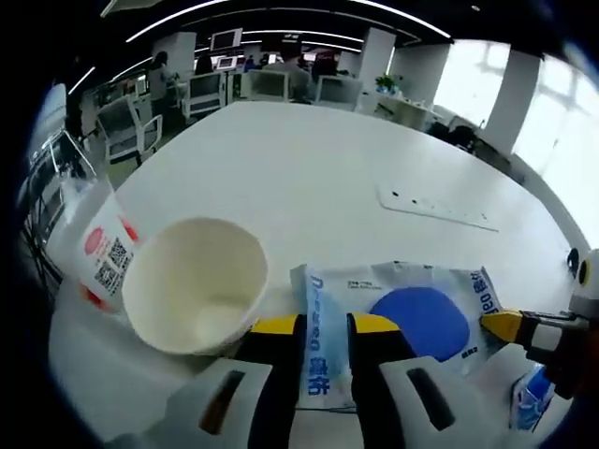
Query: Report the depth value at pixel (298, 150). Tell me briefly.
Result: Approximately 34.4 cm.
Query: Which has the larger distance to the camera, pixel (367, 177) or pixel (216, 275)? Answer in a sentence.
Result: My answer is pixel (367, 177).
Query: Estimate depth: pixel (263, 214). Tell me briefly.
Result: Depth: 21.6 cm.
